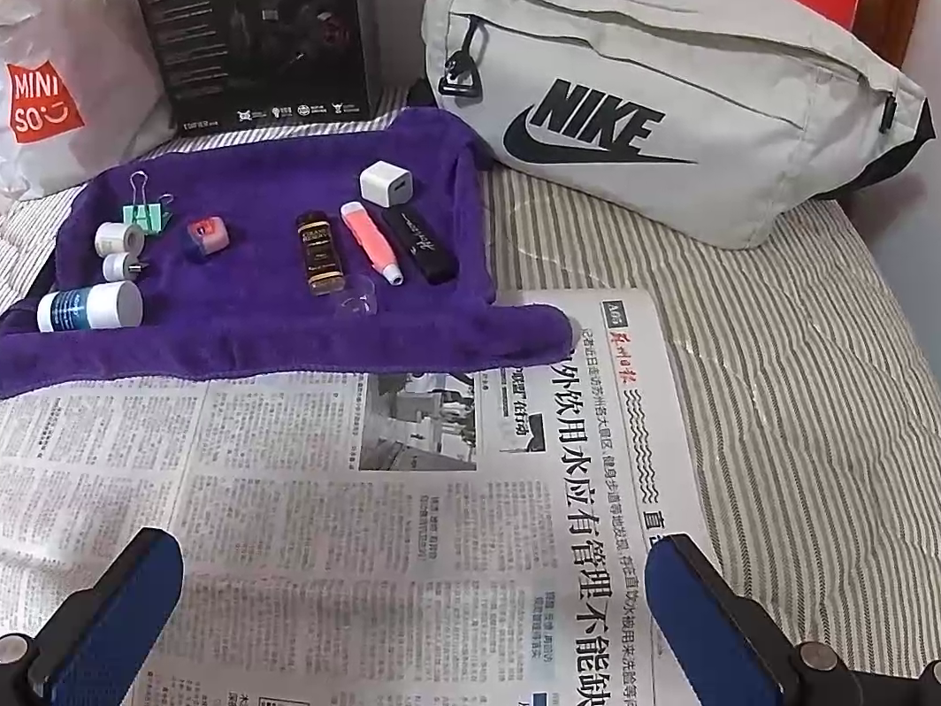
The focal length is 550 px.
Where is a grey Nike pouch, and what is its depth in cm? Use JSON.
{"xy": [653, 87], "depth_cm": 30.8}
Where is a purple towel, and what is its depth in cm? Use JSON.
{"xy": [263, 333], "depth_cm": 29.1}
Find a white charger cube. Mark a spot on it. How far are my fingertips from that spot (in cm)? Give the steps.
Where the fingertips would meet: pixel (420, 528), depth ≈ 12.9 cm
White charger cube: pixel (387, 183), depth ≈ 37.5 cm
Ahead = object depth - fingertip depth = 37.5 - 12.9 = 24.6 cm
Right of the fingertips ≈ -2.1 cm
Down from the fingertips ≈ -17.7 cm
Distance = √(ahead² + right² + down²) = √(24.6² + (-2.1)² + (-17.7)²) = 30.4 cm
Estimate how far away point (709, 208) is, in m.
0.341
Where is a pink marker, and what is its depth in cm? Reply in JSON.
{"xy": [371, 242], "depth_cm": 35.6}
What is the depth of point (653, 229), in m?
0.379
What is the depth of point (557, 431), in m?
0.281
